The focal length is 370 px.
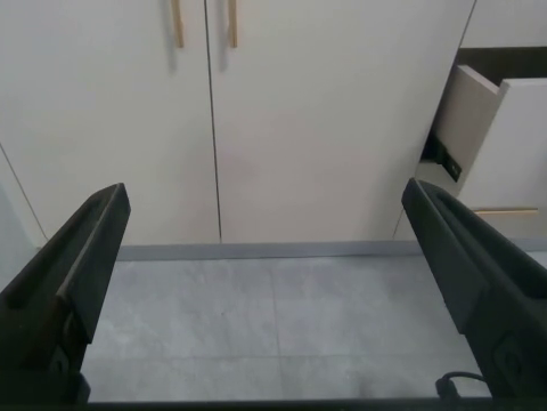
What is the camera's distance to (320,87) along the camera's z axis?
63.0cm

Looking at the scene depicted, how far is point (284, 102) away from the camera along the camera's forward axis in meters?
0.639

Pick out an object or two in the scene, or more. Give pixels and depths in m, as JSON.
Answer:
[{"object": "drawer", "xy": [537, 136], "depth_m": 0.599}]

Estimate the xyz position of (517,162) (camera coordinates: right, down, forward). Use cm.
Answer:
(39.7, -7.0, 63.3)

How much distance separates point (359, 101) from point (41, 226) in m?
0.700

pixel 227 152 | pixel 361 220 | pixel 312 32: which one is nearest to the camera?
pixel 312 32

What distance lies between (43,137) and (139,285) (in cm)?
42.0

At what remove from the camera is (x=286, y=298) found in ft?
2.903

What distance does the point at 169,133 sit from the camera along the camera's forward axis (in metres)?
0.651

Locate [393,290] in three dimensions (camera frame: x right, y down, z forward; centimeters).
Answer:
(28.8, 20.5, 91.3)

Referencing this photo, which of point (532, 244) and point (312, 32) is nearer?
point (312, 32)

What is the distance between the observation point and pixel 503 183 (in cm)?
65.7

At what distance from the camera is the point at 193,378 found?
0.708 m

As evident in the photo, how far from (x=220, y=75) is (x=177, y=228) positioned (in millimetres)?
363

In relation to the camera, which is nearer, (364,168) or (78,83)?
(78,83)

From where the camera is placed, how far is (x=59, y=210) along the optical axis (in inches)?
28.92

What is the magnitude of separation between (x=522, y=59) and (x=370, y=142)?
26.8 centimetres

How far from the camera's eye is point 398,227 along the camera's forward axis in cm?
87.4
